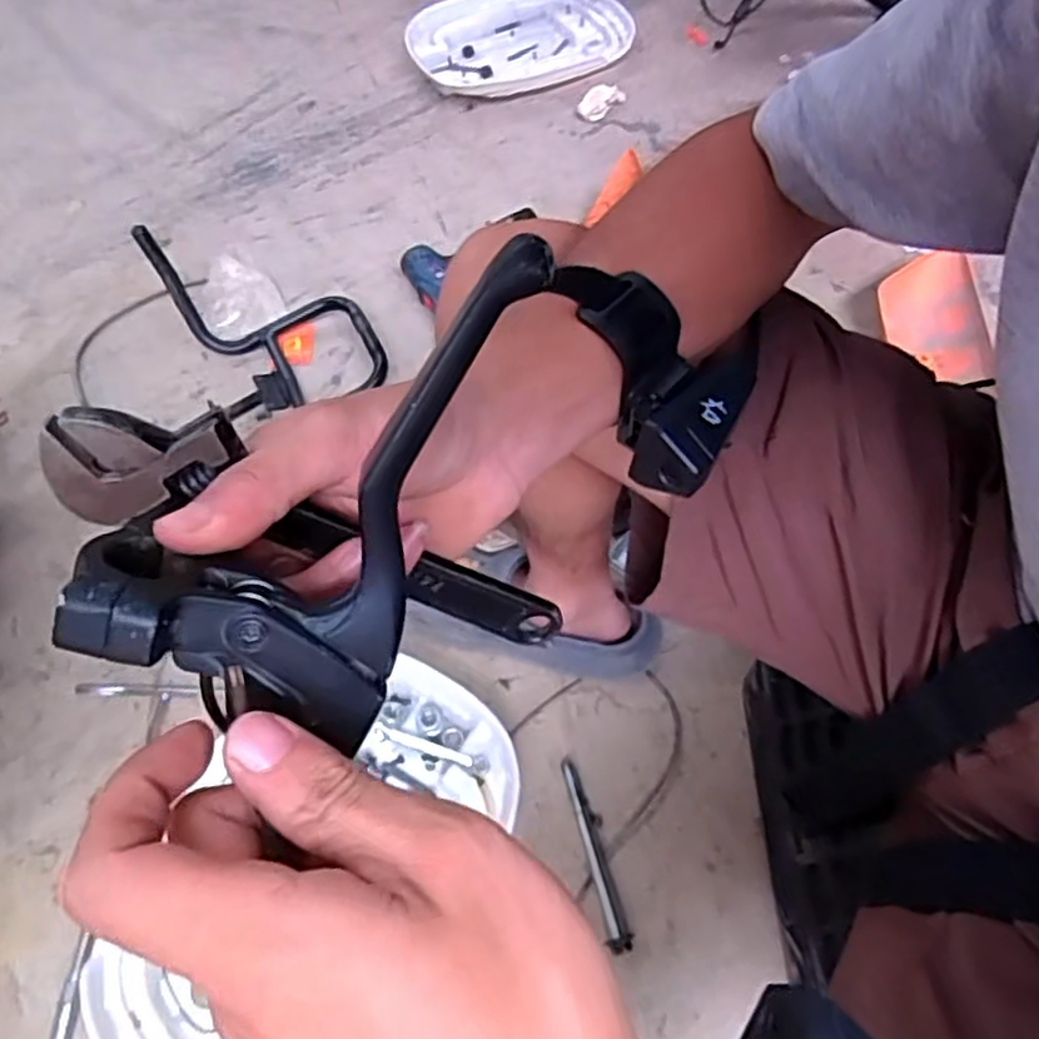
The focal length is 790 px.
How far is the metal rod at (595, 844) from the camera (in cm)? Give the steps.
Edge pixels: (572, 759), (624, 953)
Physical span: about 16.6 cm
Span in pixels = sqrt((624 - 572)^2 + (953 - 759)^2) = 201 px
Depth = focal length * physical span / span in pixels = 790 * 16.6 / 201 = 65.2 cm
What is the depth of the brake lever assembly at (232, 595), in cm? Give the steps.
Edge pixels: (54, 610), (553, 272)
Physical span: about 16.2 cm
Span in pixels = sqrt((553 - 54)^2 + (610 - 272)^2) = 603 px
Depth = focal length * physical span / span in pixels = 790 * 16.2 / 603 = 21.2 cm
